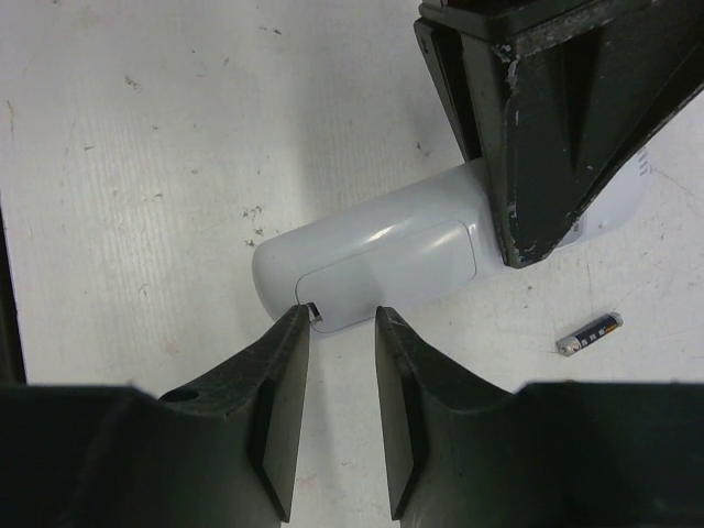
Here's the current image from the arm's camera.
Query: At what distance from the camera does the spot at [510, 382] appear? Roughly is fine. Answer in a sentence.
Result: From the lens, the spot at [510, 382] is about 256 mm away.
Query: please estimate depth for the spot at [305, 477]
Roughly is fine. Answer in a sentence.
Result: Along the camera's viewing axis, the spot at [305, 477] is 232 mm out.
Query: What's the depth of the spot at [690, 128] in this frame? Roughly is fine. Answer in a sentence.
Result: The depth of the spot at [690, 128] is 281 mm.
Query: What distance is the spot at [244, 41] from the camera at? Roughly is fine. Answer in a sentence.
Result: The z-distance from the camera to the spot at [244, 41] is 227 mm.
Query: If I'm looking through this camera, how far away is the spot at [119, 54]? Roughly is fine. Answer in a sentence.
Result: The estimated depth of the spot at [119, 54] from the camera is 215 mm.
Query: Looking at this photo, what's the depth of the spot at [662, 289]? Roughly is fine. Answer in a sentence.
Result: Looking through the camera, the spot at [662, 289] is about 277 mm away.
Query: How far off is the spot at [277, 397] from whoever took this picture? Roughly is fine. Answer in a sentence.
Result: From where the picture was taken, the spot at [277, 397] is about 80 mm away.
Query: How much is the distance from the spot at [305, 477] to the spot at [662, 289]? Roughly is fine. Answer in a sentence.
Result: The actual distance between the spot at [305, 477] and the spot at [662, 289] is close to 251 mm.
